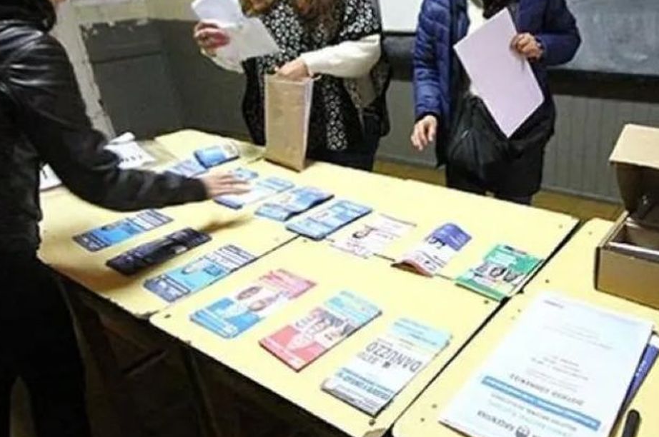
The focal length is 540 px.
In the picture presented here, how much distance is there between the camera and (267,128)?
5.33ft

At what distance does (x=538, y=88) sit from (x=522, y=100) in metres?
0.07

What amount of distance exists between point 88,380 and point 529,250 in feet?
5.22

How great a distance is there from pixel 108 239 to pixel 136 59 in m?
3.26

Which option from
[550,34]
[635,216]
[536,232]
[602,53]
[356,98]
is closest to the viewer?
[635,216]

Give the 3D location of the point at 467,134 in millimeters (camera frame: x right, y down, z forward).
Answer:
(390, -237, 1461)

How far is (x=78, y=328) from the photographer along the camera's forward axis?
5.50 ft

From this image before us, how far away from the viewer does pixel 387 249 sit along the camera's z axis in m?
1.12

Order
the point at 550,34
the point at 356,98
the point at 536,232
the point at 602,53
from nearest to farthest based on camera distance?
the point at 536,232, the point at 550,34, the point at 356,98, the point at 602,53

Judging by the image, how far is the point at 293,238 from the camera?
1.22 meters

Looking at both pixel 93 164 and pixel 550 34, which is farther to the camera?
pixel 550 34

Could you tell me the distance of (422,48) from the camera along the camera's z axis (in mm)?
1518

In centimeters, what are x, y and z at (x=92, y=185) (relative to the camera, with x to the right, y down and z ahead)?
(-43, -7, 107)

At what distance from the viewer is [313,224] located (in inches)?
49.1

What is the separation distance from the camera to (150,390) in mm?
1895

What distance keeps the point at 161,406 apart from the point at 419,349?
1.24 metres

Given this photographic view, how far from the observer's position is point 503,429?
26.7 inches

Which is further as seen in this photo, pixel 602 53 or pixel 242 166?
pixel 602 53

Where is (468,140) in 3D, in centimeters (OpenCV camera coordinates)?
(39, -22, 146)

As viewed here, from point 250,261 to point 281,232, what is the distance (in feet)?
0.41

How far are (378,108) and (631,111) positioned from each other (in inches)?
52.2

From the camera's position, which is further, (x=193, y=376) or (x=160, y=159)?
(x=160, y=159)

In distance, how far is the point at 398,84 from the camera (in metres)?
3.08
